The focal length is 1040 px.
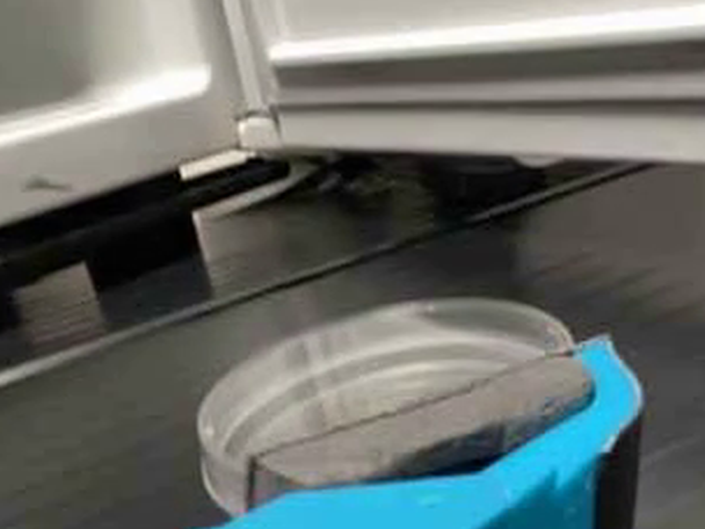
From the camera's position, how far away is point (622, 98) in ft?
1.051

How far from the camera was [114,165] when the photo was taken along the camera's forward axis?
1.611 feet

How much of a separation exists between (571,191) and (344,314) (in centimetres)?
15.1

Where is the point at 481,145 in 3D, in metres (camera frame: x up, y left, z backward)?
(0.045, -0.048, -0.388)

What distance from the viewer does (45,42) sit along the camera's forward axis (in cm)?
61.7

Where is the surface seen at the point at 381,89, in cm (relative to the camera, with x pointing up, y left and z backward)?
(7.2, -1.2, -42.9)

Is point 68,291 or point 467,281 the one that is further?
point 68,291

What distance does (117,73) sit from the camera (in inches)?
22.82

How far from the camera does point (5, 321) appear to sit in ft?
1.528

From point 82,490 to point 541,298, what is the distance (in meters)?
0.152

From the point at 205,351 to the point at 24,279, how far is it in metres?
0.122

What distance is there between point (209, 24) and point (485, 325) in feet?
0.963

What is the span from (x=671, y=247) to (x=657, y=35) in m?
0.092

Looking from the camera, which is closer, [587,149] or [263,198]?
[587,149]

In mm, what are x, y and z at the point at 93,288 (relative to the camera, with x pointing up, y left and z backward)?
(-11, 116, -486)

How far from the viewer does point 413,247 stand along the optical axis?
43.7 cm

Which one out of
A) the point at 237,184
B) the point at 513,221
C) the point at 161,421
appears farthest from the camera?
the point at 237,184

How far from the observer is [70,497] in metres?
0.278

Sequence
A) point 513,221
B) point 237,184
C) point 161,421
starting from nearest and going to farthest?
point 161,421 < point 513,221 < point 237,184

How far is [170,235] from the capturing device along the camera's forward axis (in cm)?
51.9

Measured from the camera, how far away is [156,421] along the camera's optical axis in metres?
0.315

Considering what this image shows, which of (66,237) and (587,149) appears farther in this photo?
(66,237)

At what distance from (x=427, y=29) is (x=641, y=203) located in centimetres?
11.4
